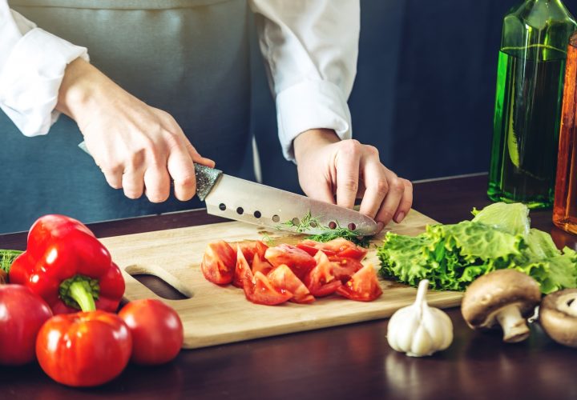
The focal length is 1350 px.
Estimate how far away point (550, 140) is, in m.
1.38
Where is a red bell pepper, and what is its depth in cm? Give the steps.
Location: (68, 267)
Edge pixels: (28, 239), (119, 302)
Apparent size = sqrt((119 - 28)^2 + (302 - 239)^2) = 111 px
Physical size ≈ 9.0 cm
Depth = focal length * physical size / apparent size = 1350 * 9.0 / 111 = 109.5 cm
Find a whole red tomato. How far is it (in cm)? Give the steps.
Location: (84, 348)
Edge pixels: (36, 352), (131, 343)
Apparent size = sqrt((131 - 36)^2 + (352 - 343)^2) = 95 px
Physical size ≈ 7.2 cm
Depth = focal length * physical size / apparent size = 1350 * 7.2 / 95 = 102.3 cm
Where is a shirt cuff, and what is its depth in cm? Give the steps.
Location: (311, 112)
Edge pixels: (278, 123), (345, 100)
Apparent size = sqrt((345 - 278)^2 + (123 - 100)^2) = 71 px
Physical size ≈ 7.9 cm
Depth = focal length * physical size / apparent size = 1350 * 7.9 / 71 = 150.2 cm
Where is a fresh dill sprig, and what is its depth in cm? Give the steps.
Location: (328, 231)
Edge pixels: (285, 221), (369, 242)
Apparent size = sqrt((369 - 285)^2 + (242 - 221)^2) = 87 px
Physical size ≈ 8.4 cm
Depth = focal length * physical size / apparent size = 1350 * 8.4 / 87 = 130.3 cm
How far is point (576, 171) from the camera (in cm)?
131.4
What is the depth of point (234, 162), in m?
1.65
